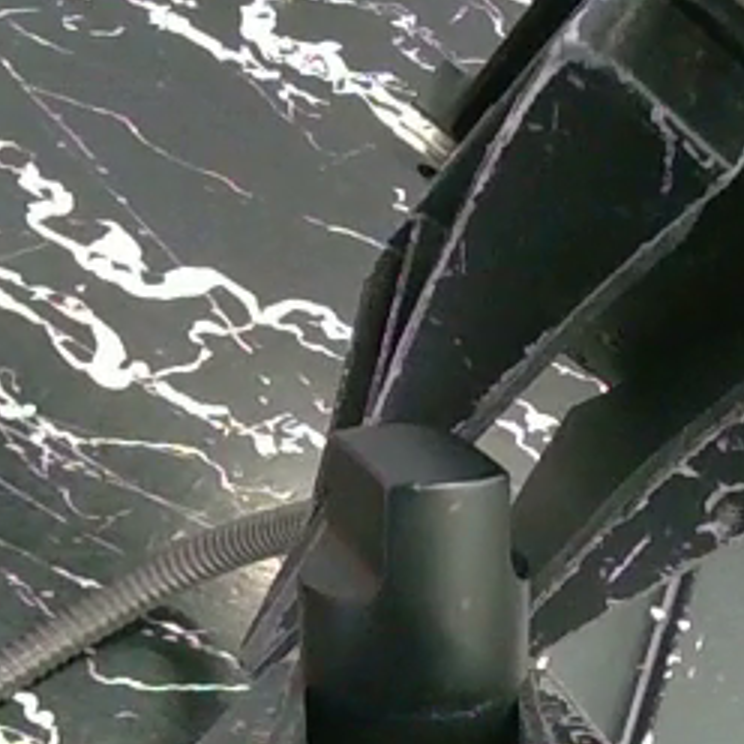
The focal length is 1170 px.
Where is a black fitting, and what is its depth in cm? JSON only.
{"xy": [409, 580], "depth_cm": 11.6}
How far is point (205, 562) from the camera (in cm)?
37.4
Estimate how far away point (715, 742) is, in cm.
41.4
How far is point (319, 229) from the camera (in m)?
0.453
